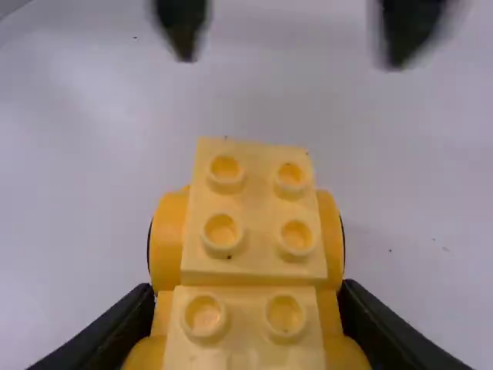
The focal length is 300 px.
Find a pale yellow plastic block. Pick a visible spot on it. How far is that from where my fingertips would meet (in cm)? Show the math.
Where the fingertips would meet: at (249, 299), depth ≈ 9.5 cm
Pale yellow plastic block: at (225, 327), depth ≈ 5.9 cm
Ahead = object depth - fingertip depth = 5.9 - 9.5 = -3.6 cm
Right of the fingertips ≈ -0.5 cm
Down from the fingertips ≈ -0.7 cm
Straight-line distance = sqrt(ahead^2 + right^2 + down^2) = sqrt((-3.6)^2 + (-0.5)^2 + (-0.7)^2) = 3.7 cm
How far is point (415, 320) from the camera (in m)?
0.101
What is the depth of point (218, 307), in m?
0.061
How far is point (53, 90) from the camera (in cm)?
20.0
